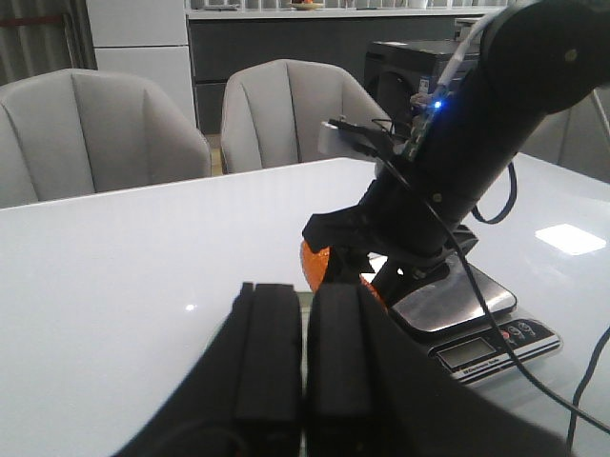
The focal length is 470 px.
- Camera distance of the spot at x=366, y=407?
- Looks like 0.079 m.
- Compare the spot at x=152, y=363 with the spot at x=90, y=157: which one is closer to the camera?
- The spot at x=152, y=363, I think.
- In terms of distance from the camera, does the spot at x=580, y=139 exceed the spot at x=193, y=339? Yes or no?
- Yes
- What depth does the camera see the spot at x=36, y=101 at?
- Roughly 1.000 m.
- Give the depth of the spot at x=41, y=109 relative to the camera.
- That's 1.005 m.
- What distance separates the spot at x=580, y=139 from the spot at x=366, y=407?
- Around 1.193 m.
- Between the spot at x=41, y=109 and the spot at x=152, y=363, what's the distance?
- It's about 0.771 m.
